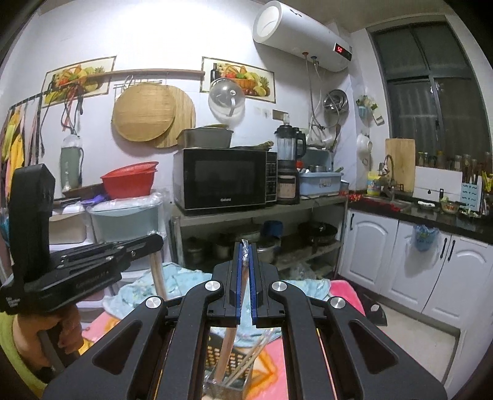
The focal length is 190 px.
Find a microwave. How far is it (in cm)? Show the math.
Pixel: (213, 181)
Opposite edges: (224, 148), (224, 211)
Span in pixels = 211 − 148 = 63 px
Actual span ≈ 28.3 cm
Distance = focal length × actual span ÷ span in pixels = 190 × 28.3 ÷ 63 = 85.3 cm
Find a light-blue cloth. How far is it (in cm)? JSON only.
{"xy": [180, 279], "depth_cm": 58.8}
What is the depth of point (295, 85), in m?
1.350
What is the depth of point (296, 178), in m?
1.010
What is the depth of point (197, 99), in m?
1.043
